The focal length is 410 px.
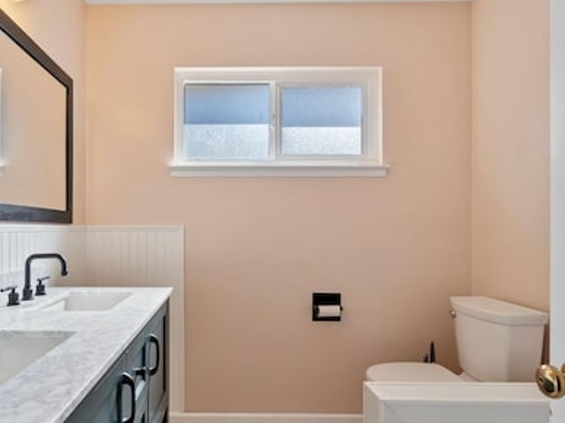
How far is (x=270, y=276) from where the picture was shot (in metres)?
2.23

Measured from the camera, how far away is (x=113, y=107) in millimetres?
2135

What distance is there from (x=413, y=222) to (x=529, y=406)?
1139 millimetres

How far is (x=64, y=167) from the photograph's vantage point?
181 centimetres

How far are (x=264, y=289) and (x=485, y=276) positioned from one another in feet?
3.71

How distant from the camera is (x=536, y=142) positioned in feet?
6.52

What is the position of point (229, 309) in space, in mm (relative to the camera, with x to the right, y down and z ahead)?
(-300, 545, 2190)

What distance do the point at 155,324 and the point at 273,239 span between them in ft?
3.24

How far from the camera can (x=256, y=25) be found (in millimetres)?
2276

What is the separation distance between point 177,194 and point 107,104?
24.8 inches

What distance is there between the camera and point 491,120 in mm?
2277

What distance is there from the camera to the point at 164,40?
86.4 inches

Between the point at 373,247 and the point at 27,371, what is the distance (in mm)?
1896

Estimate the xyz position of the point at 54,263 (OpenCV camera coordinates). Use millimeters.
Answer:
(-1049, 237, 1706)

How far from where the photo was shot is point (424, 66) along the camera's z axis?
94.9 inches

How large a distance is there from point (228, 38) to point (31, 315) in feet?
5.78

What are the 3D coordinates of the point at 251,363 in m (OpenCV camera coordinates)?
(-0.18, 0.84, 2.20)

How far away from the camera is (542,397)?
1389 millimetres
